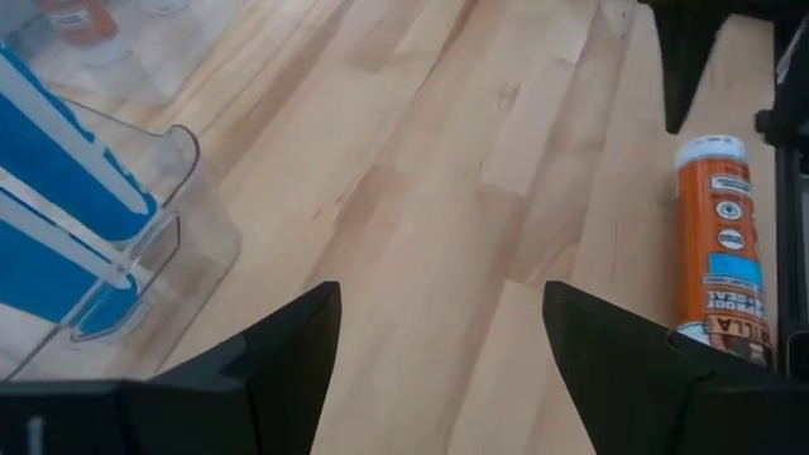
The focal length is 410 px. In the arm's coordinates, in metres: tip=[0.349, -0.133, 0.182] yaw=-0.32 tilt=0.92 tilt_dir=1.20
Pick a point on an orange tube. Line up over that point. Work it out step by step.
Orange tube: pixel (721, 282)
Where the gripper would land: (405, 413)
Gap right in the picture: about 0.204 m
Gap up in the picture: about 0.072 m
Picture right, in the arm's axes = (cos(yaw), sin(yaw)) = (cos(-0.32), sin(-0.32)) = (0.949, -0.315)
Picture up, in the arm's axes = (-sin(yaw), cos(yaw)) = (0.315, 0.949)
Move = gap right * picture right + gap up * picture up = 0.204 * (0.949, -0.315) + 0.072 * (0.315, 0.949) = (0.216, 0.004) m
New position = tip + move = (0.349, -0.133) + (0.216, 0.004) = (0.565, -0.129) m
Length of the move = sqrt(0.216^2 + 0.004^2) = 0.216 m
Already lined up (within 0.02 m)? 0.216 >= 0.02, so no
